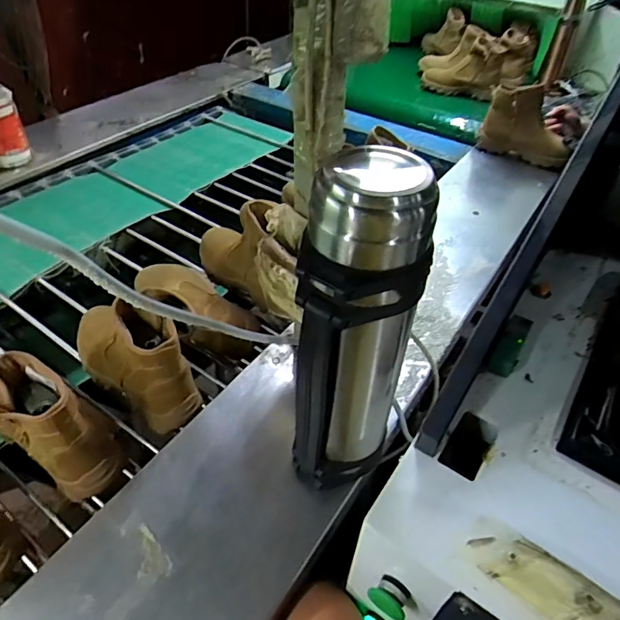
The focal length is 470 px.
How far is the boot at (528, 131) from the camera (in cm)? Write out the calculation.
Opposite edges: (476, 145), (567, 146)
Actual size ≈ 24.6 cm
Size in pixels = √((567 − 476)² + (146 − 145)²) = 91 px
Distance = focal length × actual size / size in pixels = 470 × 24.6 / 91 = 127.1 cm
